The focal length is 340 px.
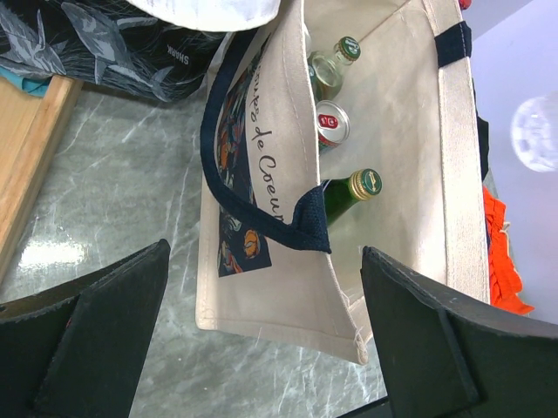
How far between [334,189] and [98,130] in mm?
270

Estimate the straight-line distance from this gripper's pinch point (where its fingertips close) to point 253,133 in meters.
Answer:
0.11

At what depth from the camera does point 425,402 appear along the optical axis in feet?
0.27

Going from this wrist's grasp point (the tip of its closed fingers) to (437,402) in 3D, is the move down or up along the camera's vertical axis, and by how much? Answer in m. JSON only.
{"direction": "down", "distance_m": 0.026}

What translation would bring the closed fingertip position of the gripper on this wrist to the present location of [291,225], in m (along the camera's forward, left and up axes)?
(0.046, -0.014, 0.009)

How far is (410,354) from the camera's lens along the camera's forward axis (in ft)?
0.30

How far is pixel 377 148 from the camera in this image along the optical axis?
0.38 metres

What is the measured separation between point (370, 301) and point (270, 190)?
0.351 ft

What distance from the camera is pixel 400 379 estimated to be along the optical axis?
9.9cm

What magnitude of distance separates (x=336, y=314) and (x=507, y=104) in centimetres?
85.0

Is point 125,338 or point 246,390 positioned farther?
point 246,390

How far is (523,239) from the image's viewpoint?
76.9 cm

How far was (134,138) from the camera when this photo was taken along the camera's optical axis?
1.304 ft

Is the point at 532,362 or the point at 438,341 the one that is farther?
the point at 438,341

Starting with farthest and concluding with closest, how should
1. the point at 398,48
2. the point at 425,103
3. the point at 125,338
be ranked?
the point at 398,48, the point at 425,103, the point at 125,338

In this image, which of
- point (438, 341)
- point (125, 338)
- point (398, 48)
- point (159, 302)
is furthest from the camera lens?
point (398, 48)

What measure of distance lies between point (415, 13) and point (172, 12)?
0.877ft

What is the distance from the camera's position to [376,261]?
12.5 centimetres

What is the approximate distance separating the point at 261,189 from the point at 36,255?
0.25 meters

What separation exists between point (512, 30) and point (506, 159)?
0.980 feet

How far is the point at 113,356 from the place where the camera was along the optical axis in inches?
4.02

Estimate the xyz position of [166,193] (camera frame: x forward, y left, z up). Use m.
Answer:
(0.401, 0.131, 0.021)

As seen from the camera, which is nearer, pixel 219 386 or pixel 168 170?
pixel 219 386

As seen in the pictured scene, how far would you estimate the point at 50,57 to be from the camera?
1.036ft

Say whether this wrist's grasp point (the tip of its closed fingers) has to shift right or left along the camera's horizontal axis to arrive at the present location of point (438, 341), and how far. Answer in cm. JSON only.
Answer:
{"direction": "right", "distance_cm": 4.2}

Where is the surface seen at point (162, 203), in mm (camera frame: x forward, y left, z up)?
(397, 134, 9)

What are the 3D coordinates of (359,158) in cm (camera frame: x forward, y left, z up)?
(40.0, -9.6, 6.1)
